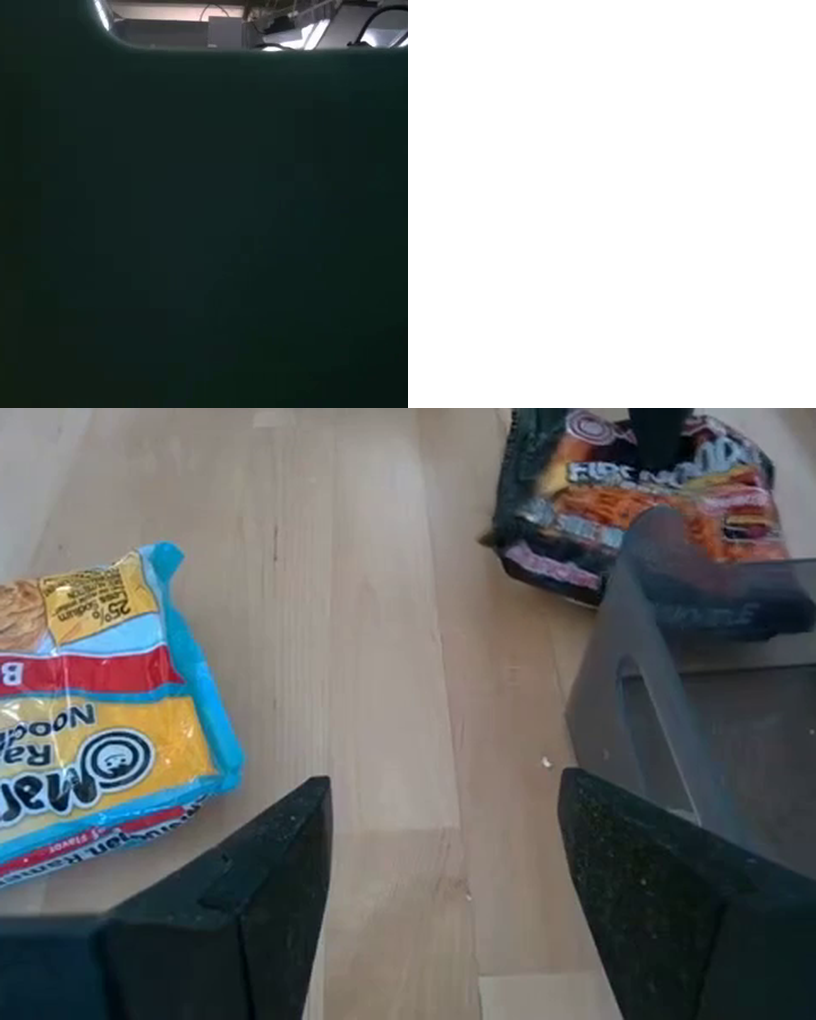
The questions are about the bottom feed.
how much further does the gripper need to advance to be level with the yellow beef packet located at (1, 723)
I need it in inches.

3.0 inches

What lateral correction lines the TCP up with the yellow beef packet located at (1, 723), in inches?

left by 5.4 inches

